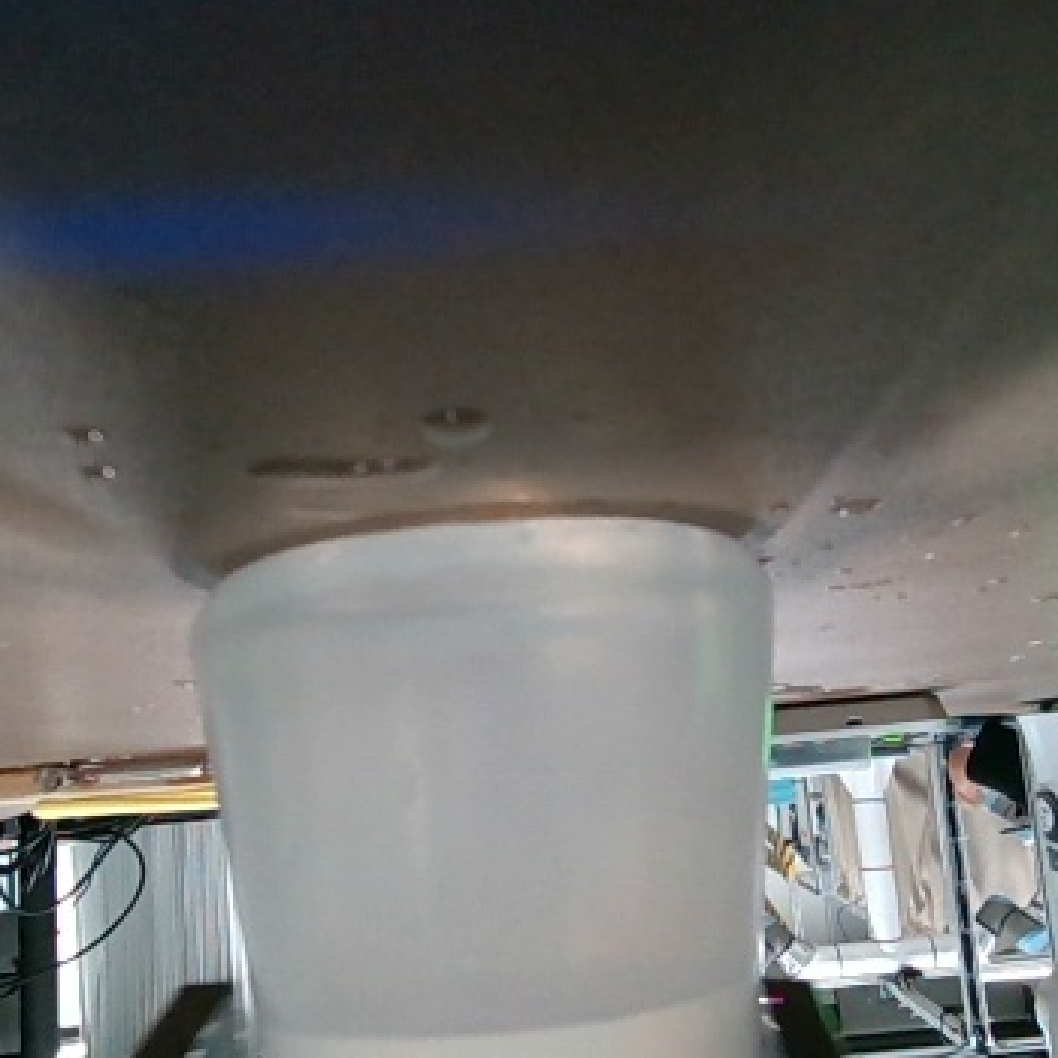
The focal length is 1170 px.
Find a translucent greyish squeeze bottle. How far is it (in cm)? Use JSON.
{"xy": [482, 920], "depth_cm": 11.6}
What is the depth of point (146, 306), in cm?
6.4
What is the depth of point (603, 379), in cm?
8.2
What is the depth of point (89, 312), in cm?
6.4
